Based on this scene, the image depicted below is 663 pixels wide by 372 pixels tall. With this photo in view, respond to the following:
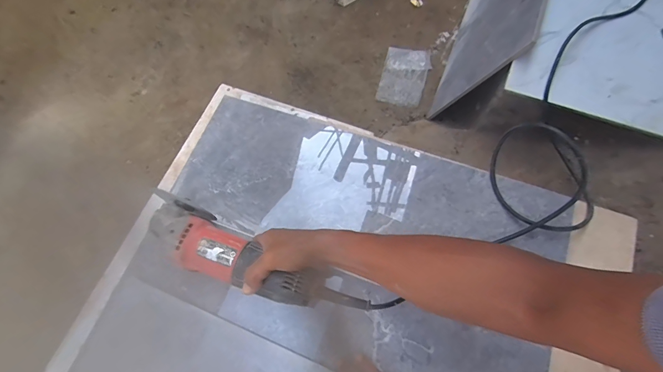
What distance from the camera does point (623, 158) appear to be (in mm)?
559

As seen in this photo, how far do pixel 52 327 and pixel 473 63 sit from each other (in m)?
1.057

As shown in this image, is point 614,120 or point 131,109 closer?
point 614,120

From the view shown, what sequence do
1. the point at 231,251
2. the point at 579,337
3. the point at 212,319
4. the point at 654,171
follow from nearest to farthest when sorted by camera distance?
the point at 579,337, the point at 231,251, the point at 212,319, the point at 654,171

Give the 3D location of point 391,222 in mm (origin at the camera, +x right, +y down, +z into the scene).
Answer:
(91, 55, 516)

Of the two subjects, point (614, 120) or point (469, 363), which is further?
point (614, 120)

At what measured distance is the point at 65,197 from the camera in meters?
0.812

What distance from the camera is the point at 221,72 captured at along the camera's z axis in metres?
0.933

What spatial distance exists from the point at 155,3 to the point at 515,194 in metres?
1.109

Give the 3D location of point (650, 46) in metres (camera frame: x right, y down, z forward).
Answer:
(0.552, -0.242, 0.589)

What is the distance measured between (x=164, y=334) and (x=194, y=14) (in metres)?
0.899

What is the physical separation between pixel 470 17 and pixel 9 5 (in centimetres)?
140.1

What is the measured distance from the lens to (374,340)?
1.499 ft

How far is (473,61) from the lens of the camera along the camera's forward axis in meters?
0.743

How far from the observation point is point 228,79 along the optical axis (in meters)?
0.926

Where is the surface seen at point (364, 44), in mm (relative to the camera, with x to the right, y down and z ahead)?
(90, -388, 929)

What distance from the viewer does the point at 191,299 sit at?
49.2 centimetres

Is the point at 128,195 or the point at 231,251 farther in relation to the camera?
the point at 128,195

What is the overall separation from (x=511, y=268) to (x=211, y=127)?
1.668 feet

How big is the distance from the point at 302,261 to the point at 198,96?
0.672m

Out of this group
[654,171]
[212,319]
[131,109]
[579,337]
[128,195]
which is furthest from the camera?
[131,109]

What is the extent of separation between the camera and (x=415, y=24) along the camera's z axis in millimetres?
940

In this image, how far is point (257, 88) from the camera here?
91.7 cm
